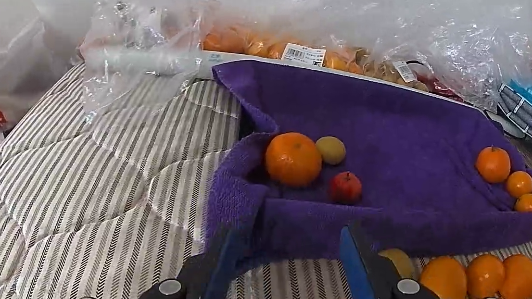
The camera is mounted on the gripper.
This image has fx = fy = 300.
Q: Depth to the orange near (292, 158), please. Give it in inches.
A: 7.9 in
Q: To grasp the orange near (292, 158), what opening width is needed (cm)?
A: 4.1 cm
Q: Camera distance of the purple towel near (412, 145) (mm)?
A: 294 mm
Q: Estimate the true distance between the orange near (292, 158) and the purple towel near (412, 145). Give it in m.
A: 0.159 m
